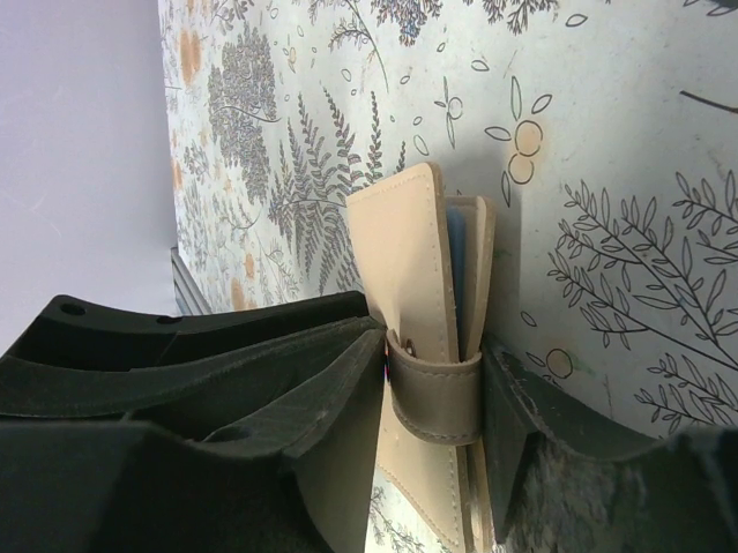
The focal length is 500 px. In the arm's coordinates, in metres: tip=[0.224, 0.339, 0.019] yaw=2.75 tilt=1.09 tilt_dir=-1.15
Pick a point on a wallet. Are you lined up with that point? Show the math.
Wallet: at (433, 441)
Going straight down, the gripper lands at: (430, 344)
Error right in the image ~ 0.014 m
Error up in the image ~ -0.023 m
Image right, in the arm's axes = (cos(yaw), sin(yaw)) = (cos(2.75), sin(2.75)) = (-0.924, 0.382)
Image up, in the arm's axes = (-sin(yaw), cos(yaw)) = (-0.382, -0.924)
Move = error right * image right + error up * image up = 0.014 * (-0.924, 0.382) + (-0.023) * (-0.382, -0.924) = (-0.004, 0.027) m
New position = tip + move = (0.224, 0.339) + (-0.004, 0.027) = (0.220, 0.366) m
Length of the move = sqrt((-0.004)**2 + 0.027**2) = 0.027 m
Lined up (within 0.02 m)? 0.027 >= 0.02, so no
